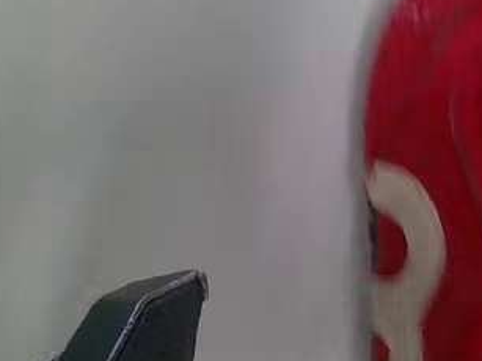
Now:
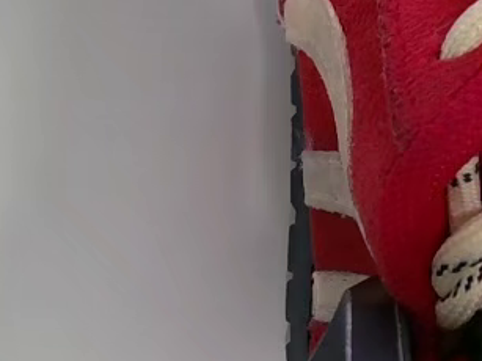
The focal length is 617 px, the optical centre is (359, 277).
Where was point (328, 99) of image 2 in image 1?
[410, 268]
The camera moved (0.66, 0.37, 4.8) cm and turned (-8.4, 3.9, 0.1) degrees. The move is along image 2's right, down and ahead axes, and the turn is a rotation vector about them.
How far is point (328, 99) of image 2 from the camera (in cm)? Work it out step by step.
Same point in image 1: (410, 268)
Lens distortion: small
With the camera's turn undone = (410, 268) rotated by (8.4, -3.9, -0.1) degrees = (368, 177)
Parallax in y = 177 - 99 = 78 px
Pixels from centre = 177 - 277 = -100 px
Depth = (focal length * move down - pixels from centre * move ahead) / parallax = (617 * 0.37 - (-100) * 4.8) / 78 = (228.29 - (-480)) / 78 = 708.29 / 78 = 9.1 cm
